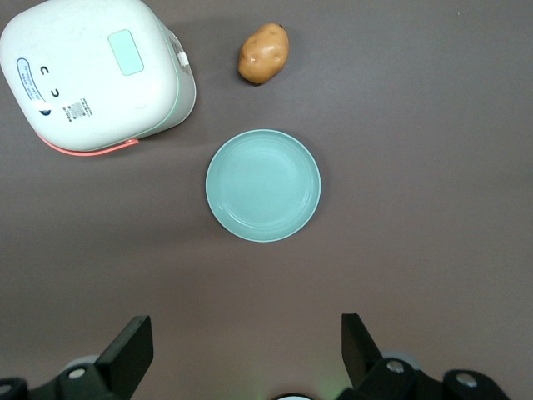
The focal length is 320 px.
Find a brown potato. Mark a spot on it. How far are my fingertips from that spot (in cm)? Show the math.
Where the fingertips would meet: pixel (250, 310), depth ≈ 15.5 cm
Brown potato: pixel (264, 54), depth ≈ 47.2 cm
Forward = object depth − fingertip depth = 47.2 − 15.5 = 31.7 cm
Right of the fingertips ≈ 0.1 cm
Down from the fingertips ≈ -26.9 cm
Straight-line distance = √(forward² + right² + down²) = √(31.7² + 0.1² + (-26.9)²) = 41.6 cm
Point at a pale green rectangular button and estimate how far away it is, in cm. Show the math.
Location: (127, 51)
Edges: (115, 57), (137, 48)
Span in the image = √((137 − 115)² + (57 − 48)²) = 24 px
Real span ≈ 2.6 cm
Depth = focal length × real span / span in the image = 320 × 2.6 / 24 = 34.7 cm
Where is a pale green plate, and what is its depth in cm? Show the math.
Location: (264, 184)
Edges: (205, 185), (321, 185)
Span in the image = 321 − 205 = 116 px
Real span ≈ 20.2 cm
Depth = focal length × real span / span in the image = 320 × 20.2 / 116 = 55.7 cm
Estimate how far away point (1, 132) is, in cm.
55.1
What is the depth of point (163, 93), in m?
0.372
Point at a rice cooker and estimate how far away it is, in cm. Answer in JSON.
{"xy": [96, 72], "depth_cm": 35.4}
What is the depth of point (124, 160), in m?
0.563
